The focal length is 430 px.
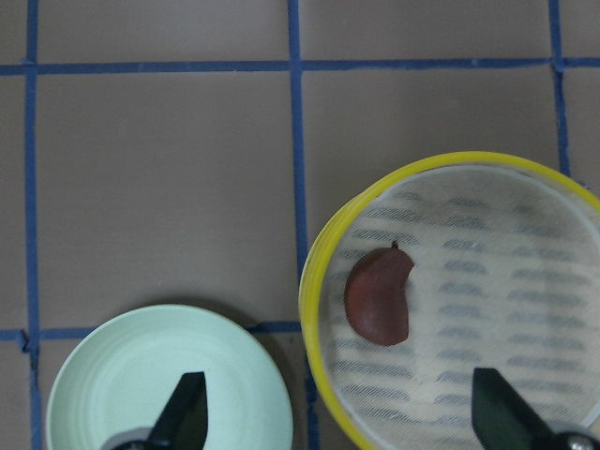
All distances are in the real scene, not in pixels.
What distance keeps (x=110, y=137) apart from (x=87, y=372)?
8.25 inches

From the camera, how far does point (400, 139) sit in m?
0.404

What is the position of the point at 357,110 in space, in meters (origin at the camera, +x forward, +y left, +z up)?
(0.405, -0.051, 0.109)

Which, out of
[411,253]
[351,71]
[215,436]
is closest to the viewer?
[411,253]

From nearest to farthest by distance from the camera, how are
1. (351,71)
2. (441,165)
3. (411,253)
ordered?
(441,165) < (411,253) < (351,71)

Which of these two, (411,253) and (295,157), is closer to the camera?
(411,253)

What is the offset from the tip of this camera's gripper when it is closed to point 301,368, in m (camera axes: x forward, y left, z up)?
(0.231, 0.013, -0.071)

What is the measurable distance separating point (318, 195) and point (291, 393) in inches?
7.10

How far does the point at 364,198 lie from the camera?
0.910 feet

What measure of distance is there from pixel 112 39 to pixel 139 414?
1.124 feet

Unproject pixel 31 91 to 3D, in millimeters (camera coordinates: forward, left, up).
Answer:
(401, 251, 125)

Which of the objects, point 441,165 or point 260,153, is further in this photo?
point 260,153

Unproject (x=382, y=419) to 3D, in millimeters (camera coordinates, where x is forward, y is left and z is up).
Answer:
(305, -56, -135)

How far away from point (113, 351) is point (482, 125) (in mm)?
390

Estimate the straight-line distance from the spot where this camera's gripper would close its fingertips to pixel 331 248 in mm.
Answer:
126

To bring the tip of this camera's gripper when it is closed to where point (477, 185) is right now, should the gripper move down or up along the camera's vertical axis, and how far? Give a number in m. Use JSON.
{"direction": "up", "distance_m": 0.087}

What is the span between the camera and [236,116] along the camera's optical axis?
0.403 metres

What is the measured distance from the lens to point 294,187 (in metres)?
0.400

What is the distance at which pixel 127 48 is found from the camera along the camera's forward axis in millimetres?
405

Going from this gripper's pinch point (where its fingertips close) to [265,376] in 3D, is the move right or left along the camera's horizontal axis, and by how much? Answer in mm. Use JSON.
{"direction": "left", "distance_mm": 44}

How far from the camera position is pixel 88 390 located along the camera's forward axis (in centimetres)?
37.6

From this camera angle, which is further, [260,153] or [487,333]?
[260,153]

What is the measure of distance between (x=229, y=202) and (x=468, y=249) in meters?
0.209

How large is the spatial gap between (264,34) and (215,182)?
147 millimetres

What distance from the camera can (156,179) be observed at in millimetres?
398

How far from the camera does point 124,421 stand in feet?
1.249

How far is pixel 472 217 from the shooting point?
314 mm
